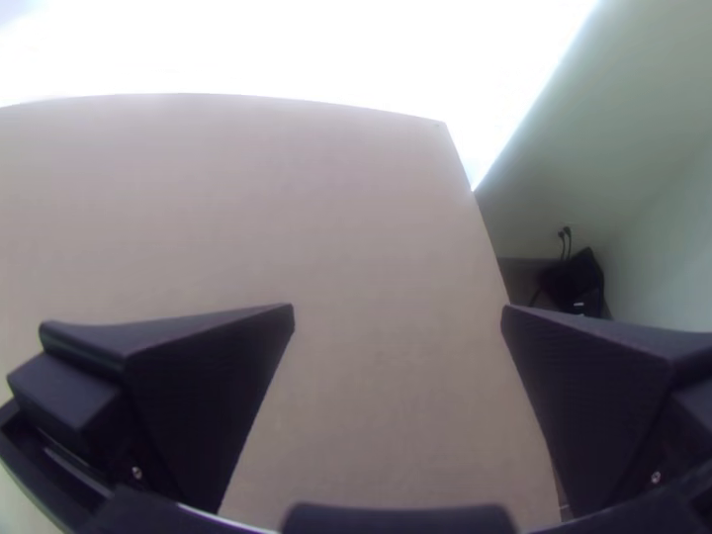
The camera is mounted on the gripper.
Estimate the depth separation of the surface at 514,185 relative to the surface at 374,293. Answer in a sentence.
The depth offset of the surface at 514,185 relative to the surface at 374,293 is 63.9 cm.
i need the depth for the surface at 640,97
Answer in a sentence.
From the lens, the surface at 640,97 is about 63.6 cm away.
What's the depth of the surface at 532,39 in this frame? Answer in a sentence.
From the viewpoint of this photo, the surface at 532,39 is 55.4 cm away.
What's the z-distance of the surface at 625,213 from the camera? Answer in a sentence.
The camera sees the surface at 625,213 at a depth of 112.3 cm.
how far the surface at 532,39 from the surface at 514,185
Answer in a sentence.
The surface at 532,39 and the surface at 514,185 are 52.4 cm apart.
